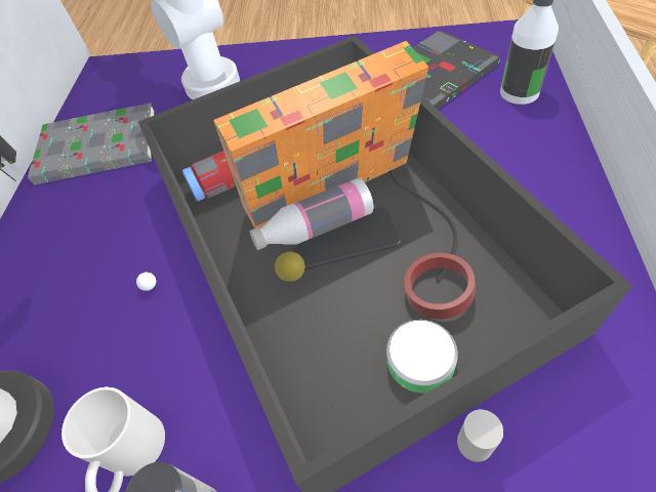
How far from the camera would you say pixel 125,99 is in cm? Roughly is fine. 101 centimeters
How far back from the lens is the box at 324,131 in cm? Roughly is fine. 61 centimeters
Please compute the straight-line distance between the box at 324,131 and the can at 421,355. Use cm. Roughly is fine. 31 centimeters
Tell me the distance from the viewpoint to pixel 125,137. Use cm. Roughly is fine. 90 centimeters
